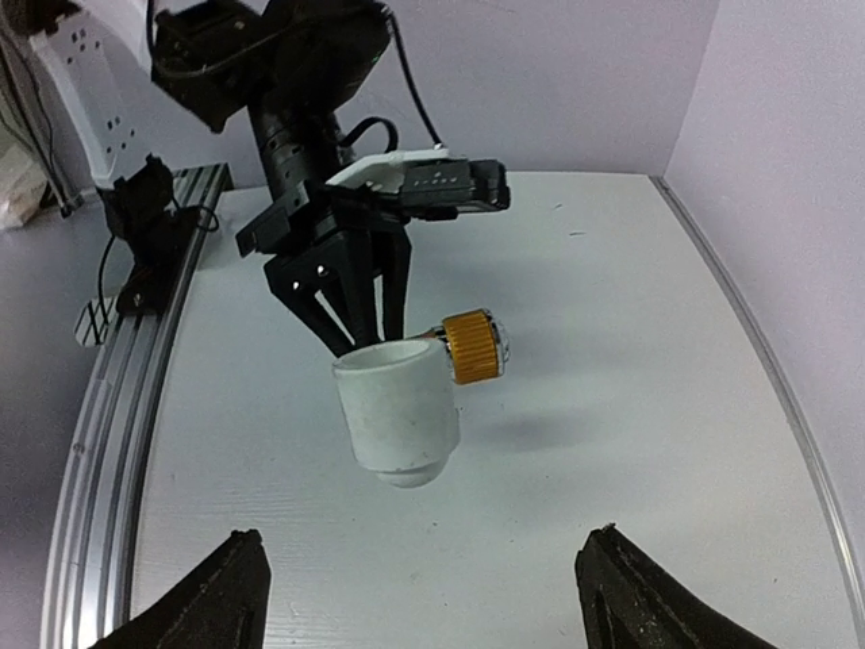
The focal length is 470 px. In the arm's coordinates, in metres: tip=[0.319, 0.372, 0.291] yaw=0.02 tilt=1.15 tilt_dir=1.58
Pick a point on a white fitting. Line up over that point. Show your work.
White fitting: pixel (395, 386)
Spot straight below the gripper: (417, 624)
Offset right in the image ≈ -0.010 m
Offset up in the image ≈ 0.051 m
Image right, in the arm's axes = (cos(yaw), sin(yaw)) = (cos(0.02), sin(0.02)) = (1.000, 0.020)
Image up, in the arm's axes = (-sin(yaw), cos(yaw)) = (-0.020, 1.000)
Move = offset right × image right + offset up × image up = -0.010 × (1.000, 0.020) + 0.051 × (-0.020, 1.000) = (-0.011, 0.051) m
Goal = tip + move = (0.319, 0.372) + (-0.011, 0.051) = (0.308, 0.423) m
Length of the move = √((-0.011)² + 0.051²) = 0.052 m
Lined up before moving (within 0.02 m)? 0.052 ≥ 0.02, so no
